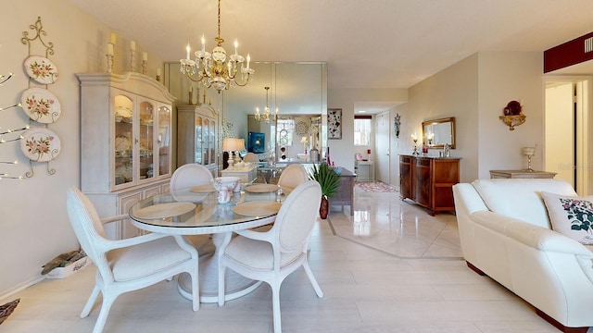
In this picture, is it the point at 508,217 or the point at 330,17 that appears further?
the point at 330,17

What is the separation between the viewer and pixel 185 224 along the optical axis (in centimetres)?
138

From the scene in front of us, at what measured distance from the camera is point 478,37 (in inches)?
124

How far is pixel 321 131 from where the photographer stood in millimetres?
4156

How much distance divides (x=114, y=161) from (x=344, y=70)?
3.79 metres

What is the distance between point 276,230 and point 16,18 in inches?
102

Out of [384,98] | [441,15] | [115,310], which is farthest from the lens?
[384,98]

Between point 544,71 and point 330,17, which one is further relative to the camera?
point 544,71

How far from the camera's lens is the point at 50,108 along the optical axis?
6.88ft

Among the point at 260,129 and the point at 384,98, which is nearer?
the point at 260,129

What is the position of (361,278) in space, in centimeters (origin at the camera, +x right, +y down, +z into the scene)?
(55, 94, 206)

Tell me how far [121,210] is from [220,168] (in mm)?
2000

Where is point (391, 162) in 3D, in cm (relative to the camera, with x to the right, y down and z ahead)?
(269, -12, 696)

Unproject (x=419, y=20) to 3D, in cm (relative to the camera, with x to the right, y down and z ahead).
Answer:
(136, -161, 271)

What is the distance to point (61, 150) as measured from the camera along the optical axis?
7.37ft

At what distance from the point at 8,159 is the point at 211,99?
2729mm

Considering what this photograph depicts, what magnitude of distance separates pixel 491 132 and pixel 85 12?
5.28m

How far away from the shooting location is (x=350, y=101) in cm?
588

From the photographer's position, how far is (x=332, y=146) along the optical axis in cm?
590

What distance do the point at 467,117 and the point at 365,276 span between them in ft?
10.7

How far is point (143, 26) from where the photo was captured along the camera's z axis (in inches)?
110

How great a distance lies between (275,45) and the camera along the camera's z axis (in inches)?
134

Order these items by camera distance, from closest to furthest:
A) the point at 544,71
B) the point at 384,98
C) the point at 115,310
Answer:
1. the point at 115,310
2. the point at 544,71
3. the point at 384,98
